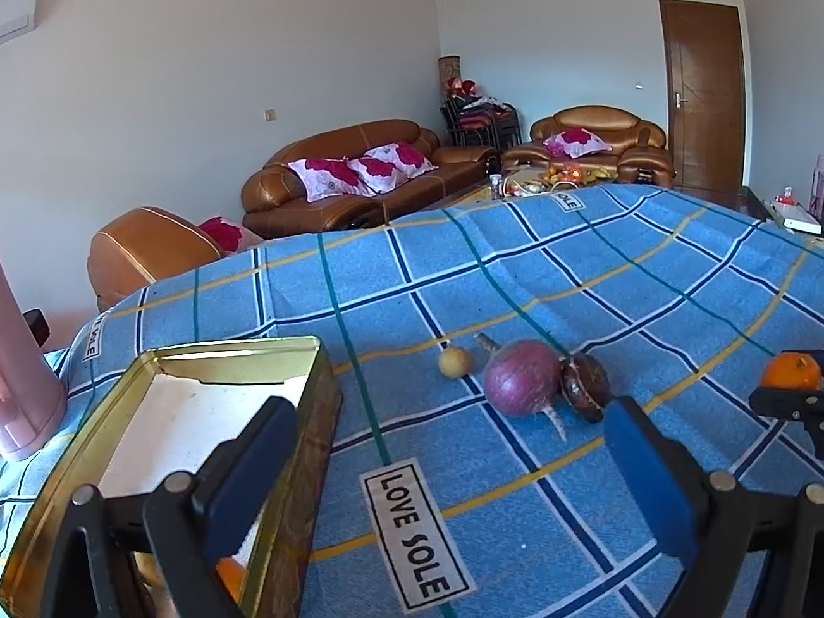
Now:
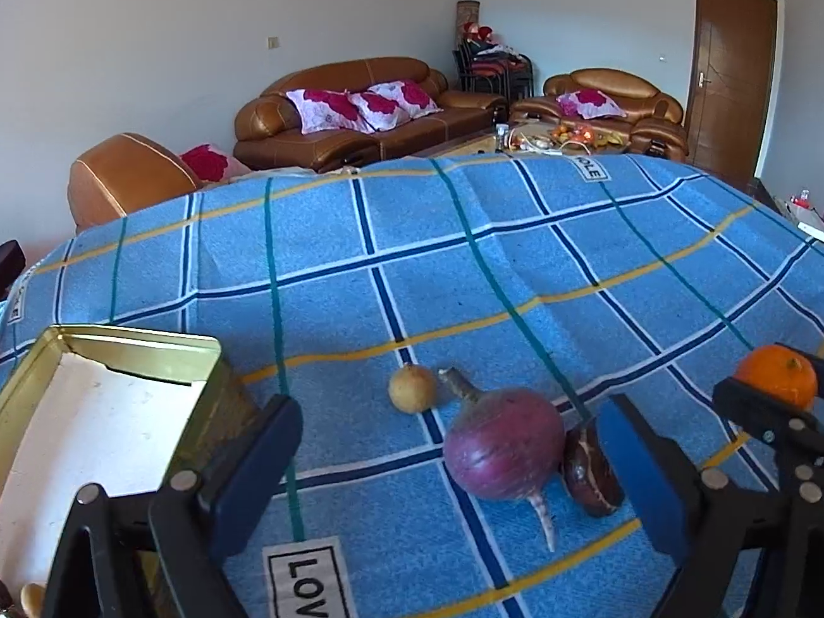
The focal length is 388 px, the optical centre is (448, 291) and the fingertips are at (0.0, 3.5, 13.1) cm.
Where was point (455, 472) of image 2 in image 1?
[491, 397]
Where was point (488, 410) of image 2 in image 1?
[508, 350]
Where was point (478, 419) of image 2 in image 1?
[502, 356]
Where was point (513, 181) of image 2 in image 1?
[508, 219]
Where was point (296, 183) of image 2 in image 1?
[342, 235]
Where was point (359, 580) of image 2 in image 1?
[434, 482]
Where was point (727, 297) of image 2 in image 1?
[686, 279]
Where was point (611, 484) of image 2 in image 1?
[596, 390]
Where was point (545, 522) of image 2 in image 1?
[557, 424]
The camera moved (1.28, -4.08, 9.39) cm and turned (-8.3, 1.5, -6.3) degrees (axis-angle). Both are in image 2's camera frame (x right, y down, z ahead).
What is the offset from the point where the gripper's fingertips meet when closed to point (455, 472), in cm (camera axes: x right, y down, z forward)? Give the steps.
Match in image 1: (491, 397)
Lens distortion: too large to triangulate
Depth by eye ≈ 14.4 cm
Right of the camera ≈ 0.3 cm
Down from the camera ≈ 7.3 cm
Offset = (right, down, depth) - fingertips = (0.3, 7.3, 14.4) - (0.0, 3.5, 13.1) = (0.3, 3.8, 1.3) cm
Between the fingers? no
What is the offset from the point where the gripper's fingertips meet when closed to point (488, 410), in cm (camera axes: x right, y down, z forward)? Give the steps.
Match in image 1: (508, 350)
Lens distortion: small
Without the rotation = (508, 350) rotated by (8.3, -1.5, 6.3) degrees = (493, 299)
Disparity in y = 299 - 410 = -111 px
Pixels from centre = 299 - 291 = 8 px
Depth = (focal length · move down - pixels from centre · move ahead) / disparity = (388 · (-4.08) - 8 · 9.39) / (-111) = (-1583.04 - 75.12) / (-111) = -1658.16 / (-111) = 14.9 cm
Right of the camera = (x - centre x) · depth / focal length = (488 - 448) · 14.9 / 388 = 1.5 cm
Down from the camera = (y - centre y) · depth / focal length = (410 - 291) · 14.9 / 388 = 4.6 cm
Offset = (right, down, depth) - fingertips = (1.5, 4.6, 14.9) - (0.0, 3.5, 13.1) = (1.5, 1.1, 1.8) cm
Between the fingers? no
